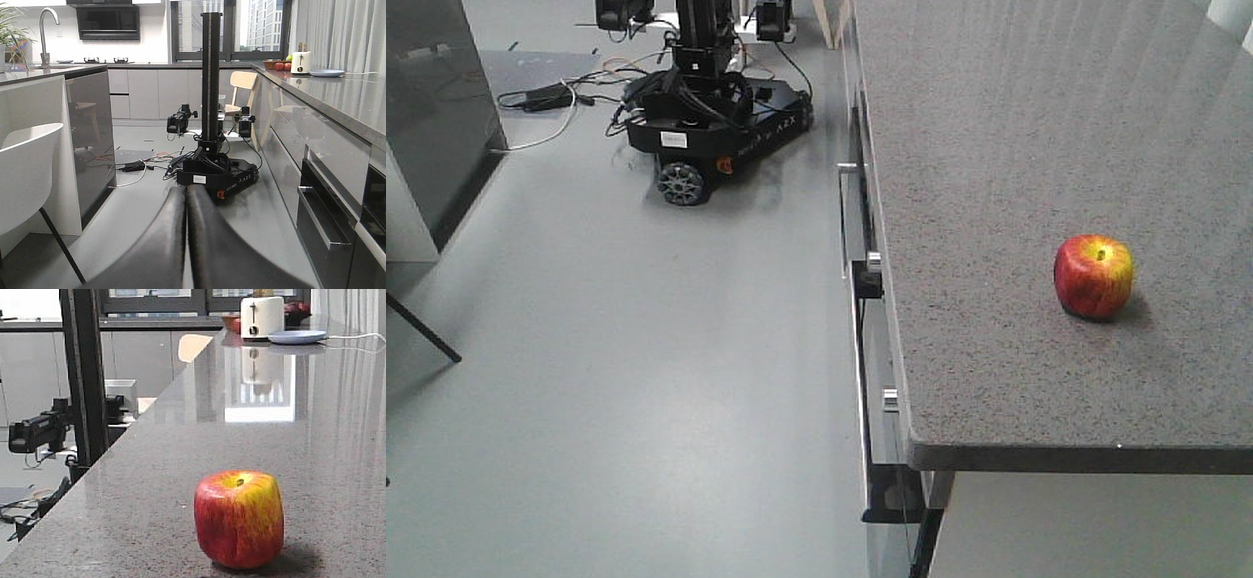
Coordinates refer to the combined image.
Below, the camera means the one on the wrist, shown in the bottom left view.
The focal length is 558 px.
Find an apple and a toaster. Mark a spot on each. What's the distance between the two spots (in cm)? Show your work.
Apple: pixel (240, 518), depth ≈ 38.1 cm
Toaster: pixel (260, 317), depth ≈ 216.6 cm
Gap across the image ≈ 65.4 cm
Depth gap = 216.6 - 38.1 = 178.5 cm
Total distance = √(gap across the image² + depth gap²) = √(65.4² + 178.5²) = 190.1 cm
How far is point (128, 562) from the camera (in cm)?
42.3
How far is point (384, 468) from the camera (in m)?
0.633
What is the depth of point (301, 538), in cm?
45.6
